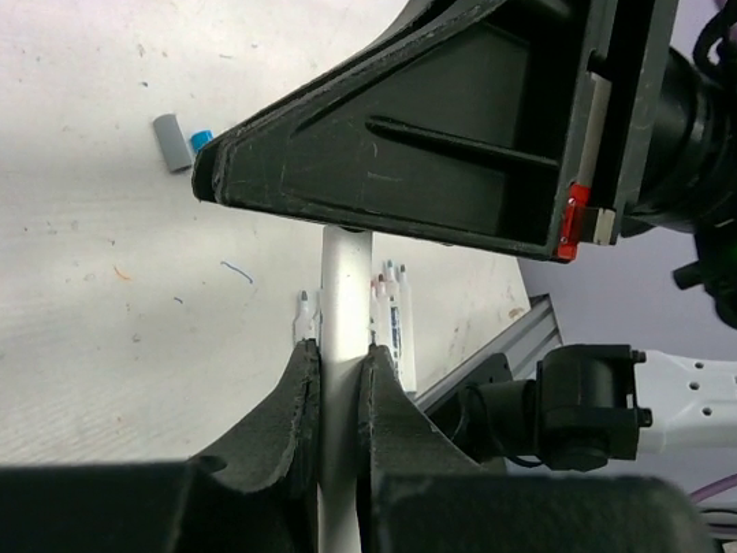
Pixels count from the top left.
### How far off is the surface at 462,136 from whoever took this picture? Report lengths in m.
Approx. 0.13 m

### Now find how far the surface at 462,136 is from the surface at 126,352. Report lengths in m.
Approx. 0.20 m

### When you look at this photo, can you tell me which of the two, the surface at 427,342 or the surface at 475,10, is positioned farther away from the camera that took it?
The surface at 427,342

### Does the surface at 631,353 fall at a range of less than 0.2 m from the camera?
No

